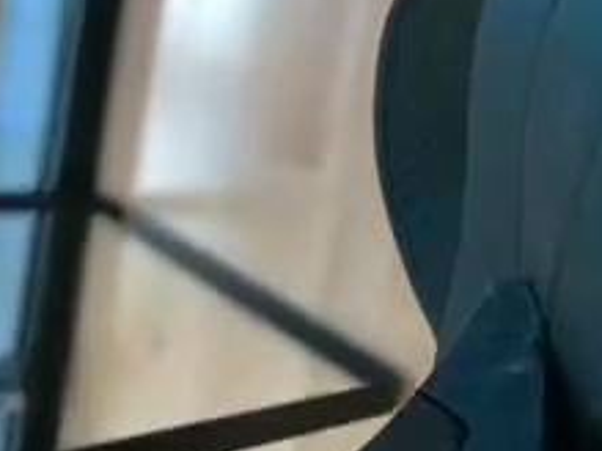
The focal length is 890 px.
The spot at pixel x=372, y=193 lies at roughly 27.2 cm from the camera.
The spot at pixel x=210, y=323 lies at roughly 33.3 cm from the camera.
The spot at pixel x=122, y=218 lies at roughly 38.0 cm from the camera.
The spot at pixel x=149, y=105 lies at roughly 36.4 cm from the camera.
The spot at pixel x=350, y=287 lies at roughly 28.0 cm from the camera.
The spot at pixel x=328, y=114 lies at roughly 28.8 cm from the camera.
